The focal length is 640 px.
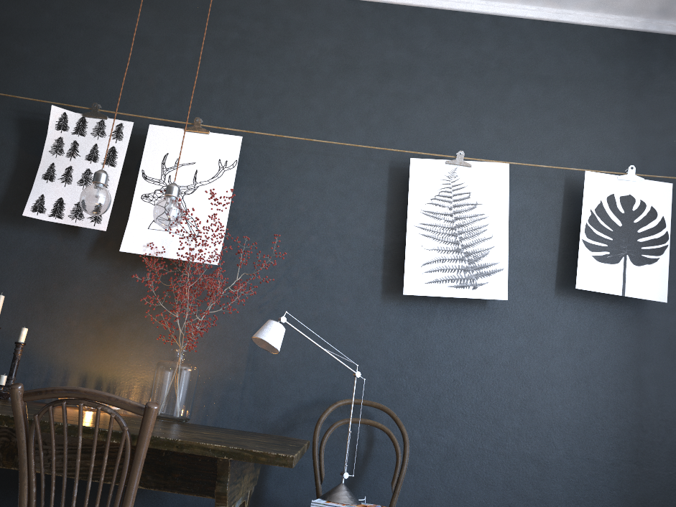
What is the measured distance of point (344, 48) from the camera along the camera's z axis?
3.27 metres

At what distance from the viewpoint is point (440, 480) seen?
2750 millimetres

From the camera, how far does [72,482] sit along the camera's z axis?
2.73 m

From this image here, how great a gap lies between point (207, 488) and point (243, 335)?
1.15 meters

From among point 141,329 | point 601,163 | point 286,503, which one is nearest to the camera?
point 286,503

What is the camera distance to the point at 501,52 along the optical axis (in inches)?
129

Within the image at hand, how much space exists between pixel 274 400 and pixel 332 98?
1.50m

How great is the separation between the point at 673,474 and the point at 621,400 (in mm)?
364

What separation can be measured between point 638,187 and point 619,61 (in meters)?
0.73

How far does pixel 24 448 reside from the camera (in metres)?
1.38

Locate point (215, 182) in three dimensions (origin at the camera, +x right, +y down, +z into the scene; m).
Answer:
(-0.58, -0.33, 2.98)

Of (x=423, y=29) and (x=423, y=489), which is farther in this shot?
(x=423, y=29)

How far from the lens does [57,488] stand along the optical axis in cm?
273

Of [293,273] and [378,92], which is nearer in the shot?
[293,273]

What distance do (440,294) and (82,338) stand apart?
164 cm

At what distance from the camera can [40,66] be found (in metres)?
3.23

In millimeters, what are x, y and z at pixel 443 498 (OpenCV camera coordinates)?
(452, 1050, 2731)

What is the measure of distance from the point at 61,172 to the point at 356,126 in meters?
1.43

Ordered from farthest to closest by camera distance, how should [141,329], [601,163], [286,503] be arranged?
[601,163] > [141,329] > [286,503]

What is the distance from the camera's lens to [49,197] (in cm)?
295

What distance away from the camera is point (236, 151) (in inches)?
119

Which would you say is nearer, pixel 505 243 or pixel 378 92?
pixel 505 243

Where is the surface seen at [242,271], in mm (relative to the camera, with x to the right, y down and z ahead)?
(-448, 82, 2973)
